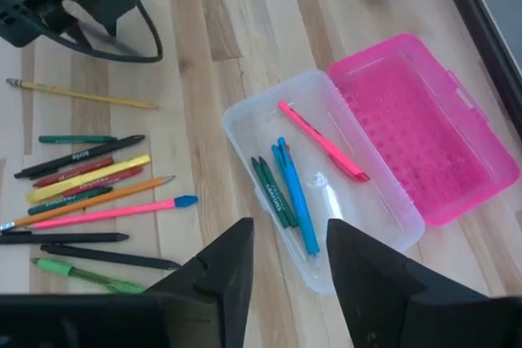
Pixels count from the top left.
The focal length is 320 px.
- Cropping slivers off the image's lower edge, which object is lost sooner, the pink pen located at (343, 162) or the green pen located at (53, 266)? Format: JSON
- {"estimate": "the green pen"}
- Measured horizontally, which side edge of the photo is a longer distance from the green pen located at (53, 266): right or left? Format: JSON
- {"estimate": "right"}
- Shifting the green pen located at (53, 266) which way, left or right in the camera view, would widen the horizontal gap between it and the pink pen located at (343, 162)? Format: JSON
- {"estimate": "left"}
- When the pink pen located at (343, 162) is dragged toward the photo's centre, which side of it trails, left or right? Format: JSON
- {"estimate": "right"}
